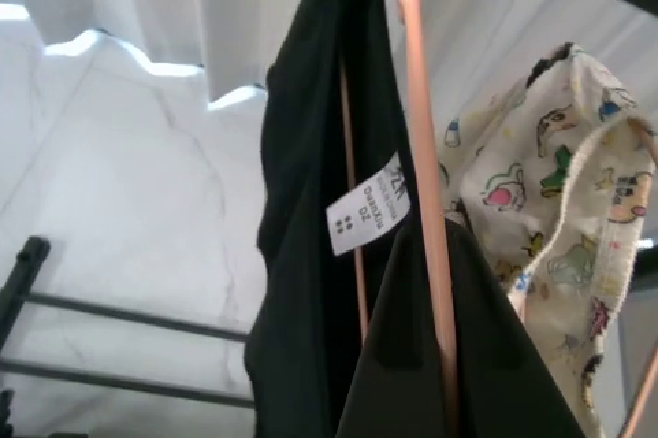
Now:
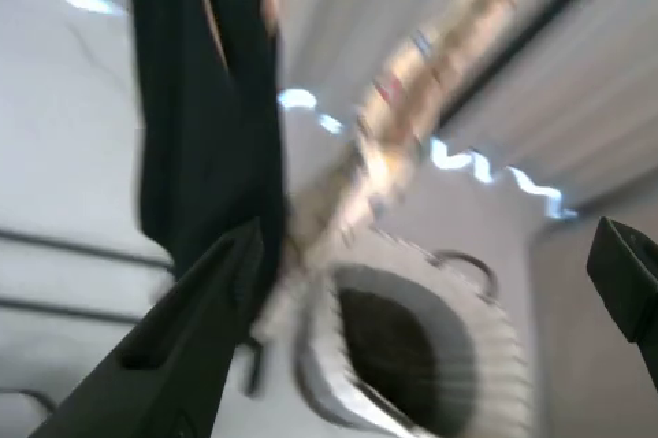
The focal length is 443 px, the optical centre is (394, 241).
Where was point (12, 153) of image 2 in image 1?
[101, 226]
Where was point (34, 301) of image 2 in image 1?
[116, 374]
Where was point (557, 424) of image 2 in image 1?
out of view
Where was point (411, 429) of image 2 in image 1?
out of view
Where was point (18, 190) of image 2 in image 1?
[104, 263]
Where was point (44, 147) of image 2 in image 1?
[128, 218]
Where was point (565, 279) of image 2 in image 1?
out of view
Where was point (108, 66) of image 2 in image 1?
[187, 131]
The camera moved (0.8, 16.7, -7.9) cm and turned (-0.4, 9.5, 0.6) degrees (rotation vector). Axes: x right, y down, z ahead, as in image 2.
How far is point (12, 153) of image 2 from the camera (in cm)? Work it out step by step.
Match in image 1: (101, 226)
Lens distortion: too large to triangulate
Estimated depth ≈ 99.8 cm
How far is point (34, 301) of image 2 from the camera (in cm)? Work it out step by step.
Match in image 1: (116, 374)
Lens distortion: too large to triangulate
Estimated depth ≈ 93.0 cm
